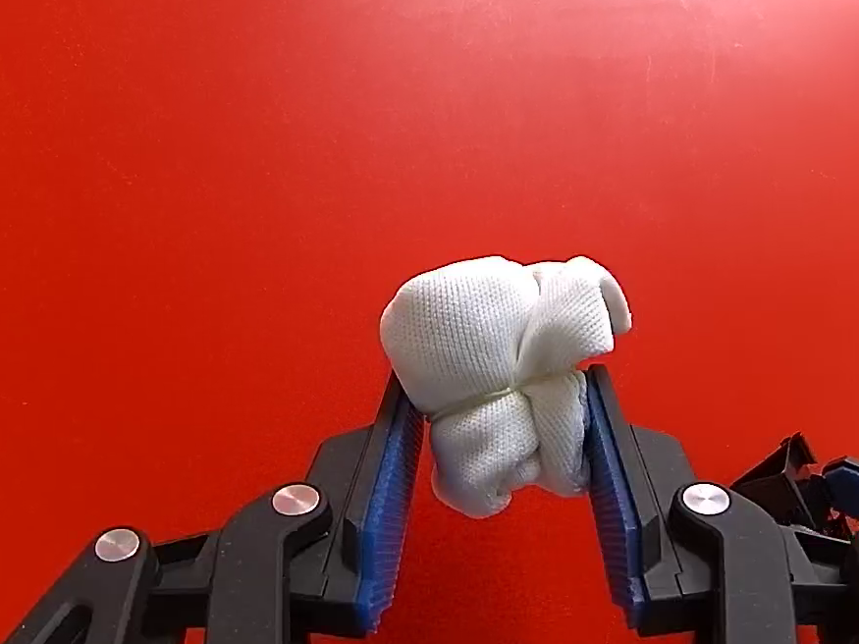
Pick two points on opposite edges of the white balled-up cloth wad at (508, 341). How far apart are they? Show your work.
True size ≈ 4.1 cm
Edge pixels: (489, 258), (543, 489)
Size in pixels = √((543 − 489)² + (489 − 258)²) = 237 px
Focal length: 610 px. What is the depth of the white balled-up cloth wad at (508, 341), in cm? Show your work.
Distance = focal length × true size / size in pixels = 610 × 4.1 / 237 = 10.6 cm
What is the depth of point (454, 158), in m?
0.180
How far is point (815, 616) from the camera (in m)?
0.063
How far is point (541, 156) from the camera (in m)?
0.187
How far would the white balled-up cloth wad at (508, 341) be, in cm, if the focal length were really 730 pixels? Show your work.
Distance = focal length × true size / size in pixels = 730 × 4.1 / 237 = 12.6 cm
